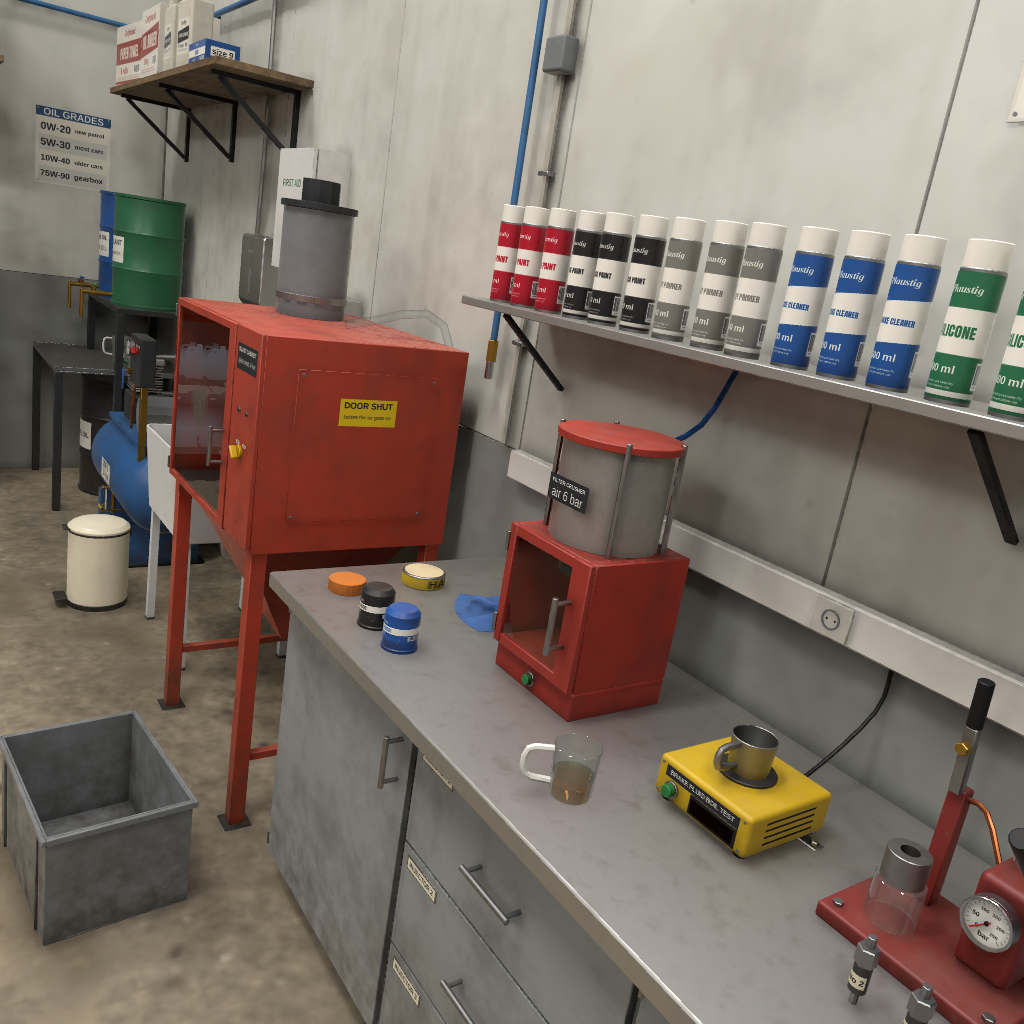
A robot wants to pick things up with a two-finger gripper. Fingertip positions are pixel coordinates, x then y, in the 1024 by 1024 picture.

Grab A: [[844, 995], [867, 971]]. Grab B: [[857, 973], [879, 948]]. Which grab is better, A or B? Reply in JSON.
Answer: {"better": "B", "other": "misses"}

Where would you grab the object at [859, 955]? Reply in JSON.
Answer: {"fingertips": [[846, 948], [885, 968]]}

